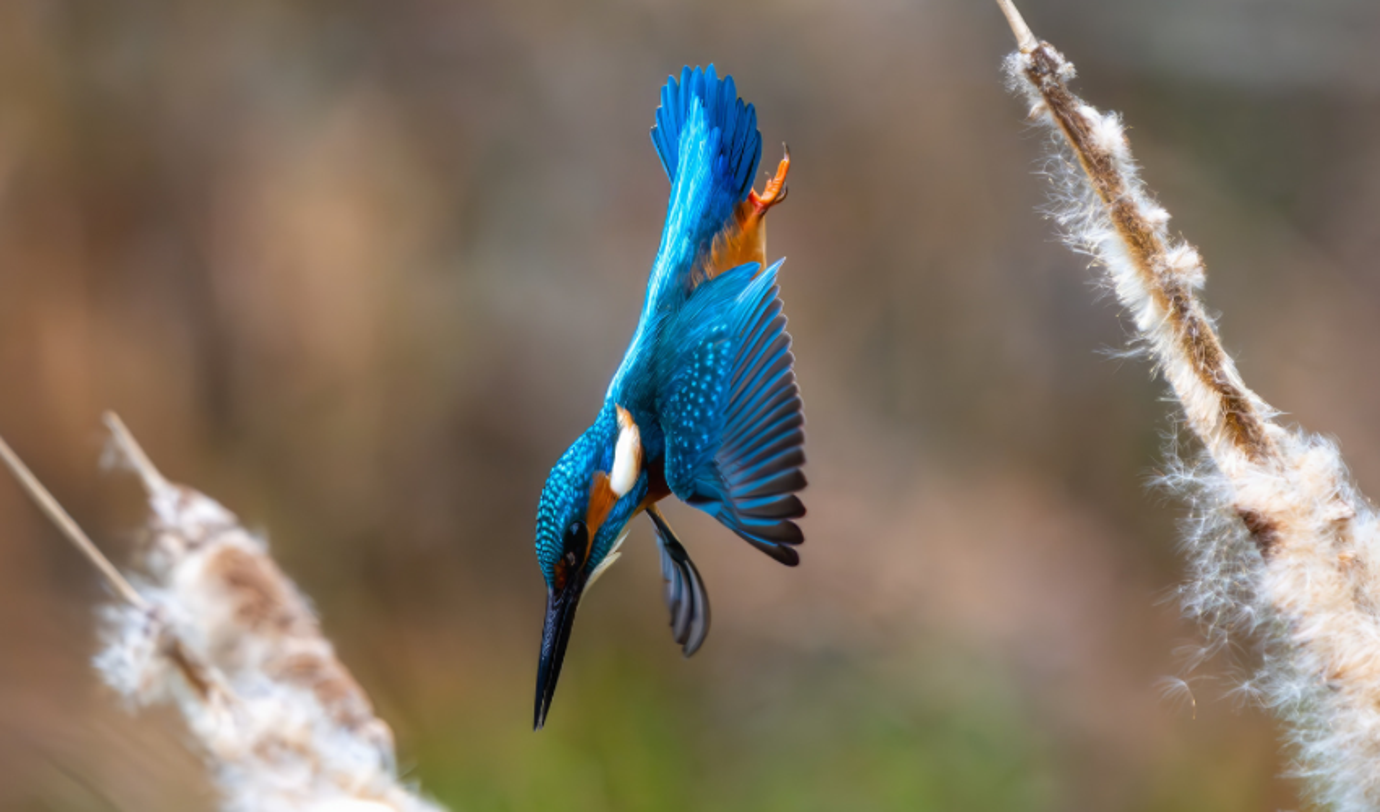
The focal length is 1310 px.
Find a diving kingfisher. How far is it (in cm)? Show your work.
Position in the image: (685, 382)
Edge pixels: (539, 728), (749, 104)
Span in pixels = √((749 − 539)² + (728 − 104)²) = 658 px
Physical span ≈ 16.0 cm
Depth = focal length × physical span ÷ span in pixels = 1310 × 16.0 ÷ 658 = 31.9 cm
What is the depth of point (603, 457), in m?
0.32
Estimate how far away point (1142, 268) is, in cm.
32.4
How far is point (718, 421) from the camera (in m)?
0.30
